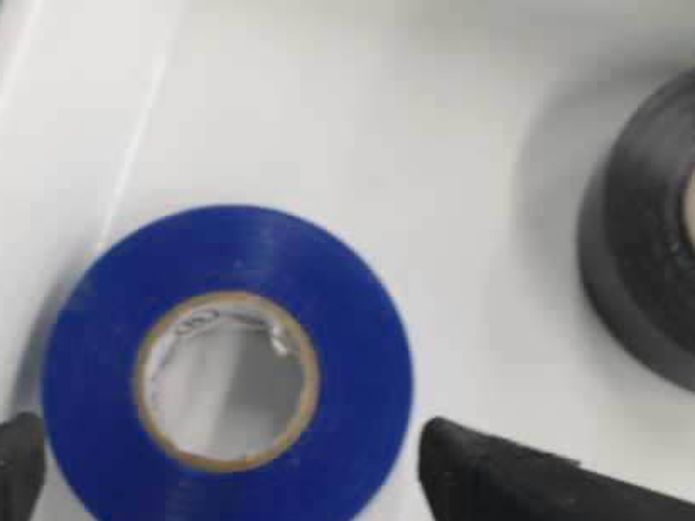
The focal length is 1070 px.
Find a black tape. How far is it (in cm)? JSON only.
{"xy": [678, 316], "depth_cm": 21.4}
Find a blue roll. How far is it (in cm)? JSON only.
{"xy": [237, 515], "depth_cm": 21.0}
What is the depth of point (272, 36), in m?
0.25
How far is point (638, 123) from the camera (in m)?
0.22
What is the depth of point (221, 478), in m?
0.21
